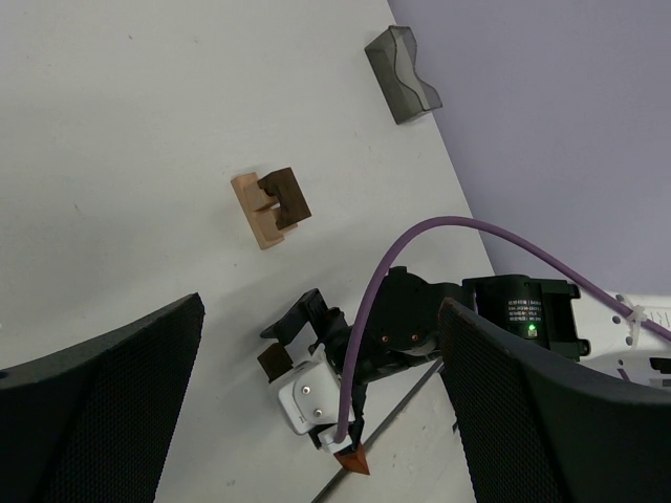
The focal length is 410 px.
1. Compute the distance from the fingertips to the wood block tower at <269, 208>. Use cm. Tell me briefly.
My estimate: 34.1 cm.
